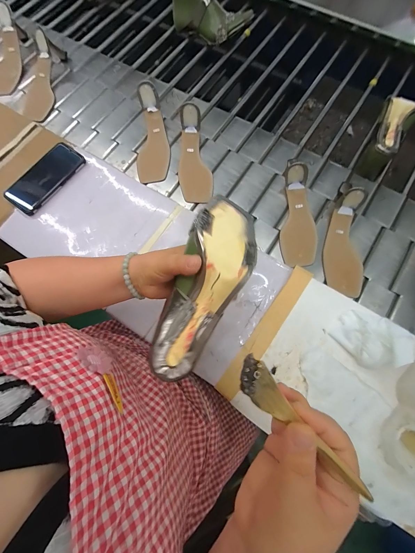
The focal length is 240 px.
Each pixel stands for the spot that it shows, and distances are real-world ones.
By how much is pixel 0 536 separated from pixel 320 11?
3.724 feet

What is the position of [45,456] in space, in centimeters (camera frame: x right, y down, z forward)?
(-12.1, 13.4, 18.0)

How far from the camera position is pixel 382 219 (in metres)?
0.523

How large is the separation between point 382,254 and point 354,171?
0.664 feet

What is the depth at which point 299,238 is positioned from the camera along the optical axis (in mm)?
504

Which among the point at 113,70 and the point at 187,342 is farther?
the point at 113,70

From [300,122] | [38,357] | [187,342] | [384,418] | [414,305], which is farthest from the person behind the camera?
[300,122]

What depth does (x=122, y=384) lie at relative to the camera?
0.268 m

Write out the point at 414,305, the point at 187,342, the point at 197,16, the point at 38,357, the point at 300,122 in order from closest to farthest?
the point at 38,357, the point at 187,342, the point at 414,305, the point at 197,16, the point at 300,122

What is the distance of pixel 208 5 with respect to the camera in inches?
24.72

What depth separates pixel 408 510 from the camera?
1.077ft

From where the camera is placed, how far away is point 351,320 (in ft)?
1.295

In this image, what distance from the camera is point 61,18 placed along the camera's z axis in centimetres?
75.4

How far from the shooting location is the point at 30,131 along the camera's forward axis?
1.776 feet

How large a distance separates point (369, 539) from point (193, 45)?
1639mm

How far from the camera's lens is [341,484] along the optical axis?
0.554 ft

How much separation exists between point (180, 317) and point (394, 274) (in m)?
0.468

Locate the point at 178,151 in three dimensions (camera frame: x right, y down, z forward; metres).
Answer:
(-0.069, -0.298, 0.577)

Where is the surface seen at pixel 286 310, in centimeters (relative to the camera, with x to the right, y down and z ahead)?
(13.5, 5.8, 41.1)

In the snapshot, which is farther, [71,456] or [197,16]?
[197,16]

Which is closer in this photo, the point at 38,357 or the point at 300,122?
the point at 38,357

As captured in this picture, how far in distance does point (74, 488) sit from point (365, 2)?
1391mm

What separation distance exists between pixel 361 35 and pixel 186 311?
0.938 meters
